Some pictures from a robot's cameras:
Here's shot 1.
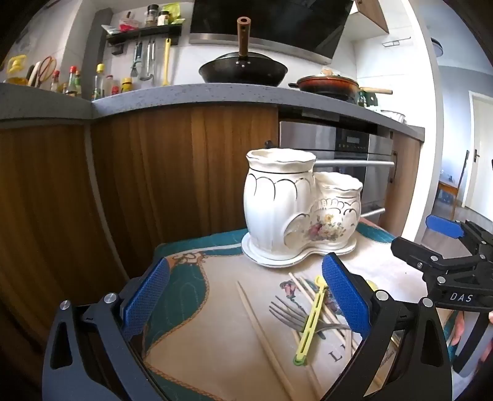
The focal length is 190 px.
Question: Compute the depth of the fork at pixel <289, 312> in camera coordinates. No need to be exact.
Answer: Its depth is about 19 cm.

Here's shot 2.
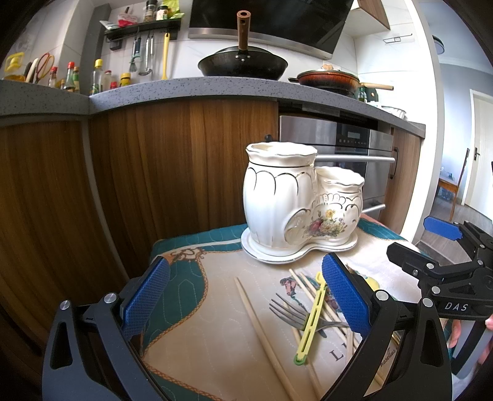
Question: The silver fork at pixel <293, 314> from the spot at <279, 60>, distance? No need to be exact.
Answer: I get 75 cm.

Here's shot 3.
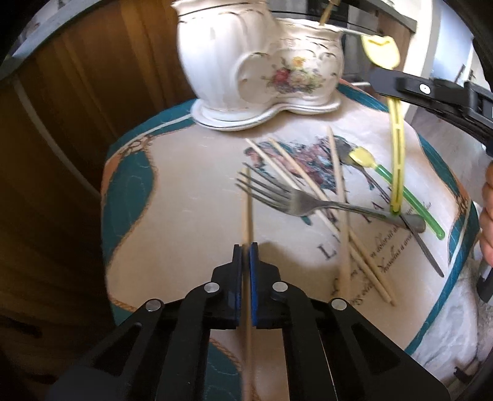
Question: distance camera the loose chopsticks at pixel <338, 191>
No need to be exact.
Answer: Depth: 15 cm.

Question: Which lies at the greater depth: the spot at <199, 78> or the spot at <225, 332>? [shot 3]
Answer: The spot at <199, 78> sits farther back.

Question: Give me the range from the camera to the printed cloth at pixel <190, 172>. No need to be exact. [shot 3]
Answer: I'd estimate 17 cm.

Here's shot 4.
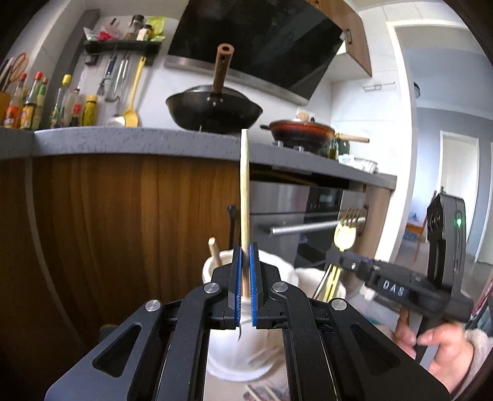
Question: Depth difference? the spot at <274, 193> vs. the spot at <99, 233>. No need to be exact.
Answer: I'd say 18 cm.

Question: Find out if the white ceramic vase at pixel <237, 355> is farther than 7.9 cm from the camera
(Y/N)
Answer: Y

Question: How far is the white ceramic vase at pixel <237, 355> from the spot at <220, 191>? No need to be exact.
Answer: It comes to 31 cm.

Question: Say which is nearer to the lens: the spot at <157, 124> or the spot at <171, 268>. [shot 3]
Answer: Going with the spot at <171, 268>.

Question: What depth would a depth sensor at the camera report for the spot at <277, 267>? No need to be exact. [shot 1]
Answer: Somewhere near 26 cm.

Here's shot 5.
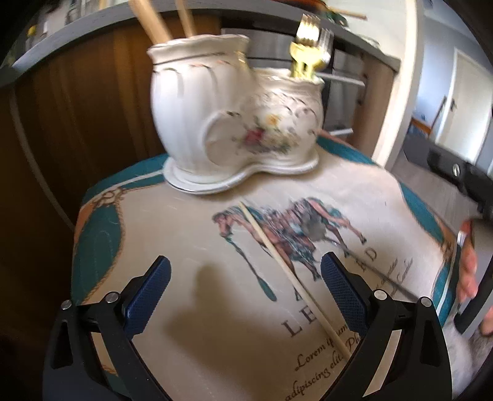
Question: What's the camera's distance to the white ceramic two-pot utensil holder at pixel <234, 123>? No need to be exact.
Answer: Its depth is about 14 cm.

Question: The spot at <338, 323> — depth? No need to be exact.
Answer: 11 cm or so.

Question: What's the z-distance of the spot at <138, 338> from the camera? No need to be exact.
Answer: It's roughly 9 cm from the lens.

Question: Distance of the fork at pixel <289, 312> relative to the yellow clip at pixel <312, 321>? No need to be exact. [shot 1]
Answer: Roughly 3 cm.

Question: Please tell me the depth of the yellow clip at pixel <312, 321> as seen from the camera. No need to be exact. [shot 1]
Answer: Close to 16 cm.

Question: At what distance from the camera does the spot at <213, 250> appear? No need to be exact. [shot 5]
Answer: Somewhere near 15 cm.

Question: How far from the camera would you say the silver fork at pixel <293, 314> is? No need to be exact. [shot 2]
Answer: Somewhere near 18 cm.

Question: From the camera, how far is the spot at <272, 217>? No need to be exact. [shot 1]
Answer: The camera is 21 cm from the spot at <272, 217>.

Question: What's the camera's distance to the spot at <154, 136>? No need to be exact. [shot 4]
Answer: That's 27 cm.

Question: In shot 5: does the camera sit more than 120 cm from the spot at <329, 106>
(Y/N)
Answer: N

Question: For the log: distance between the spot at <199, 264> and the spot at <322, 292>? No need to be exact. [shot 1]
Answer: I'd say 17 cm.

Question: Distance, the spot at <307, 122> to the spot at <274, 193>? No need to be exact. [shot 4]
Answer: About 45 cm, straight-line.

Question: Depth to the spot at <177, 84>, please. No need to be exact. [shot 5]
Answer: It's about 11 cm away.

